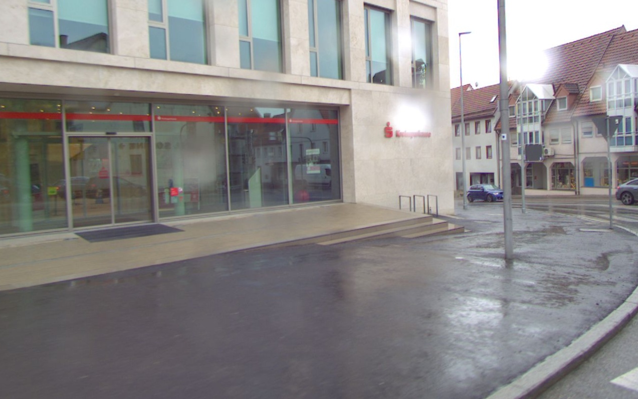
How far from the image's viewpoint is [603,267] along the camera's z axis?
790 cm

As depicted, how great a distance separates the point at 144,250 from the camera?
9.70 metres

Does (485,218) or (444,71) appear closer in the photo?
(485,218)

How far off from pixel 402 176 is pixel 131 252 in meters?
12.4

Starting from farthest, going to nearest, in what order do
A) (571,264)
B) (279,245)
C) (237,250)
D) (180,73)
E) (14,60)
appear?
(180,73)
(14,60)
(279,245)
(237,250)
(571,264)

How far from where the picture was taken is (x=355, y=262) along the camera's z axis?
1809cm

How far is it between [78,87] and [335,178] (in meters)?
9.57

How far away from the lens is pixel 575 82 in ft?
145

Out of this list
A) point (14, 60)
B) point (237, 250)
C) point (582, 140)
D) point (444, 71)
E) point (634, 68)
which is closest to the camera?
point (237, 250)

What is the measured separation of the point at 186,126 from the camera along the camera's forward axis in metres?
45.2

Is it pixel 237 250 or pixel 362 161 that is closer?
pixel 237 250

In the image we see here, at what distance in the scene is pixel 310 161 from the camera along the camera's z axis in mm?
61727

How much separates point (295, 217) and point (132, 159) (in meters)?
31.2

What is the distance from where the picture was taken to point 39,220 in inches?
492

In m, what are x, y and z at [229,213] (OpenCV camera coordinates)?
(-2.80, 0.41, 15.49)

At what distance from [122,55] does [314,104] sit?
277 inches

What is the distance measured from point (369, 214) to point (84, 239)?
23.7 feet

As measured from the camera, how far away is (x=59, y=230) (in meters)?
12.7

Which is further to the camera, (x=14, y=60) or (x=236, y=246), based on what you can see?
(x=14, y=60)

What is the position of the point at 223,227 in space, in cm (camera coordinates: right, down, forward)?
(-244, 67, 1271)

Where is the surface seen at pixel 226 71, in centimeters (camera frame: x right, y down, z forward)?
(-268, -357, 1418)

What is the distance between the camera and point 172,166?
44277mm

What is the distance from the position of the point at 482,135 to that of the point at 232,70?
45.6 meters
